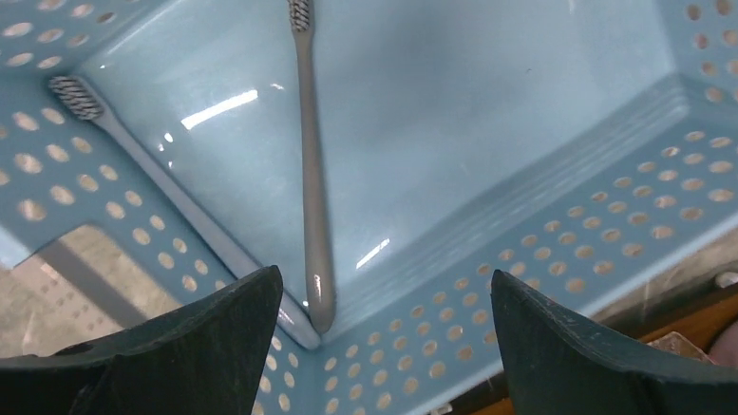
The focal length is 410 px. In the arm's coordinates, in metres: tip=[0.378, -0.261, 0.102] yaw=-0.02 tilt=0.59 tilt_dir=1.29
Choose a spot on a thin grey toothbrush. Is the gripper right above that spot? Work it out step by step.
Thin grey toothbrush: at (311, 179)
Spot straight below the gripper: (364, 214)
Offset right in the image ~ -0.028 m
Offset up in the image ~ 0.020 m
Image right, in the arm's axes = (cos(yaw), sin(yaw)) = (cos(-0.02), sin(-0.02)) = (1.000, -0.020)
Image up, in the arm's axes = (-sin(yaw), cos(yaw)) = (0.020, 1.000)
Move = offset right * image right + offset up * image up = -0.028 * (1.000, -0.020) + 0.020 * (0.020, 1.000) = (-0.028, 0.021) m
New position = tip + move = (0.378, -0.261) + (-0.028, 0.021) = (0.350, -0.240) m
Length of the move = sqrt((-0.028)**2 + 0.021**2) = 0.035 m
Lined up (within 0.02 m)? 0.035 >= 0.02, so no
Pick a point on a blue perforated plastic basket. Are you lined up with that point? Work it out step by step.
Blue perforated plastic basket: at (590, 218)
Spot straight below the gripper: (364, 214)
Offset right in the image ~ 0.116 m
Offset up in the image ~ 0.003 m
Image right, in the arm's axes = (cos(yaw), sin(yaw)) = (cos(-0.02), sin(-0.02)) = (1.000, -0.020)
Image up, in the arm's axes = (-sin(yaw), cos(yaw)) = (0.020, 1.000)
Move = offset right * image right + offset up * image up = 0.116 * (1.000, -0.020) + 0.003 * (0.020, 1.000) = (0.116, 0.001) m
New position = tip + move = (0.378, -0.261) + (0.116, 0.001) = (0.494, -0.260) m
Length of the move = sqrt(0.116**2 + 0.001**2) = 0.116 m
Lined up (within 0.02 m)? 0.116 >= 0.02, so no
